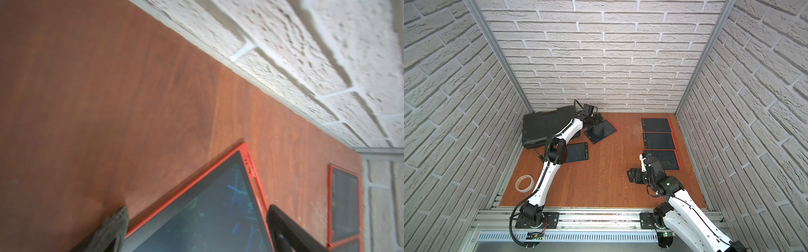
Follow the gripper's pointing line: does it get within 4 centimetres of the red strip at [259, 187]? Reply YES or NO.
=> NO
Along the tool's pointing axis, how far past the tip is the red strip at [259, 187]?
=> ~6.0 centimetres
